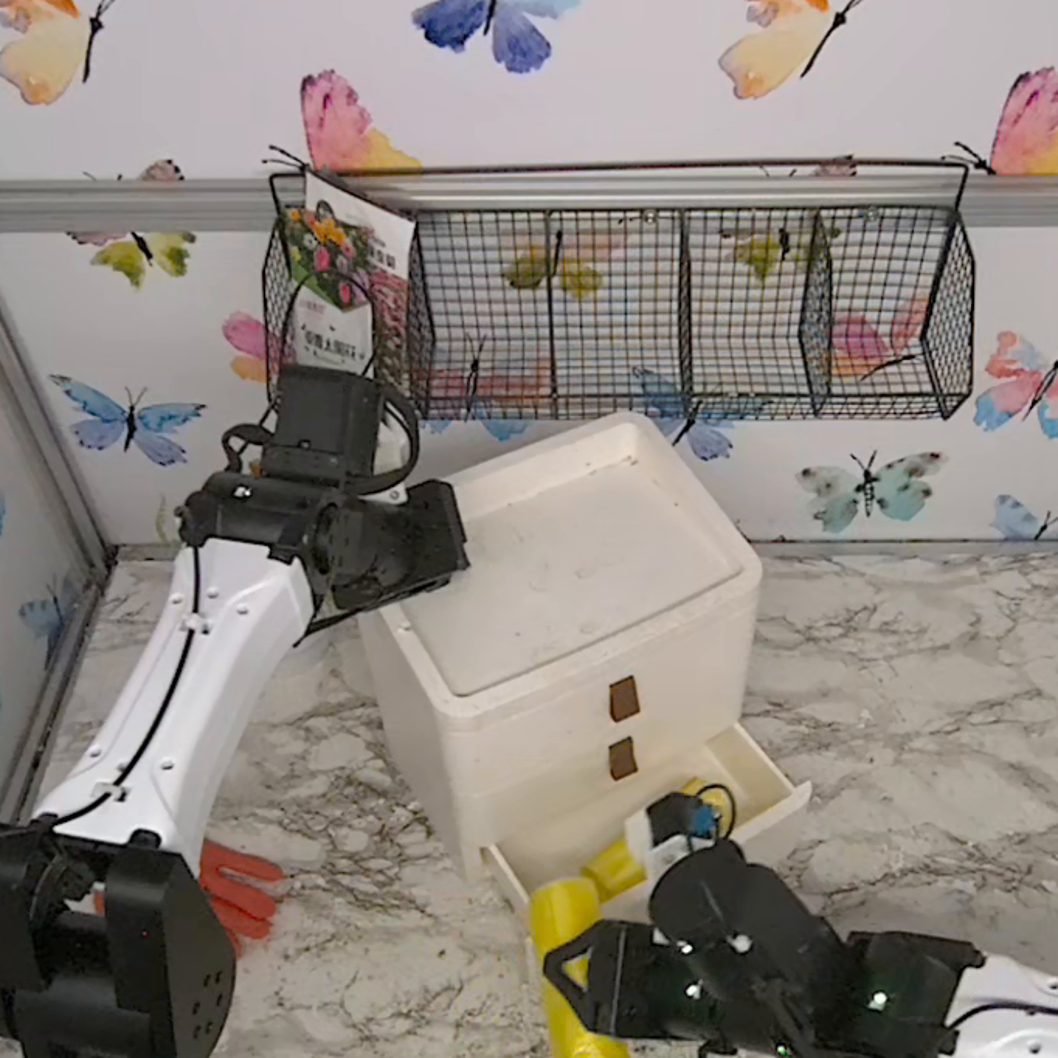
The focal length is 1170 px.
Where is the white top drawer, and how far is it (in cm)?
(621, 692), 85.4 cm
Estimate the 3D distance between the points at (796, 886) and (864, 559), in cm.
40.1
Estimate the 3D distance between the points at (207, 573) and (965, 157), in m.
0.709
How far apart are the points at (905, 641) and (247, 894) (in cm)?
65.8
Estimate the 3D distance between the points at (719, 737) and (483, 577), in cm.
25.0
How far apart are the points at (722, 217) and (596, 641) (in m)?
0.376
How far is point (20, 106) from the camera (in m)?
0.910
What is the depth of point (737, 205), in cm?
93.6
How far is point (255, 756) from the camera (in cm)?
106.7
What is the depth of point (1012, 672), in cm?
113.4
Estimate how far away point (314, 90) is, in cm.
91.0
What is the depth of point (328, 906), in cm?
97.6
